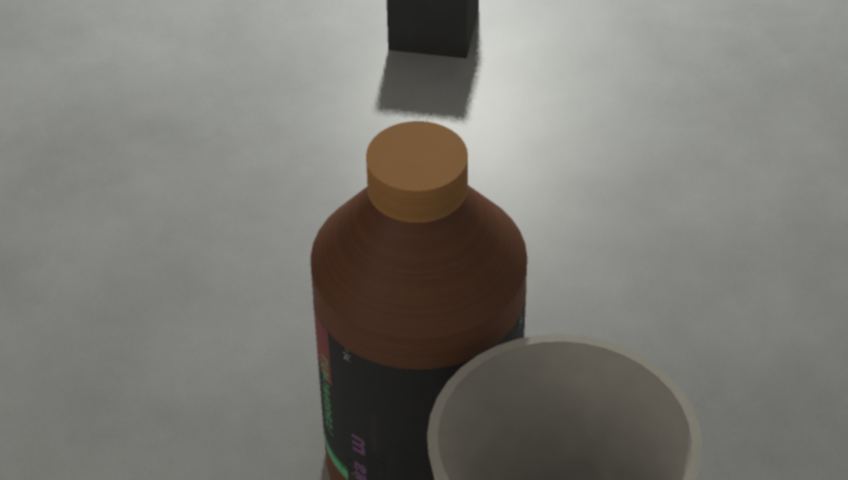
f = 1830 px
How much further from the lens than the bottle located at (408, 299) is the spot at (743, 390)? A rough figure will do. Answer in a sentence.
Taking the bottle located at (408, 299) as the reference, the spot at (743, 390) is farther away by 11cm.

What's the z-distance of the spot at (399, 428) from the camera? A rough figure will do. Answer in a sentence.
From the viewpoint of this photo, the spot at (399, 428) is 58cm away.

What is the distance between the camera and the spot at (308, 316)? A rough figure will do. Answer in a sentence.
The distance between the lens and the spot at (308, 316) is 68cm.

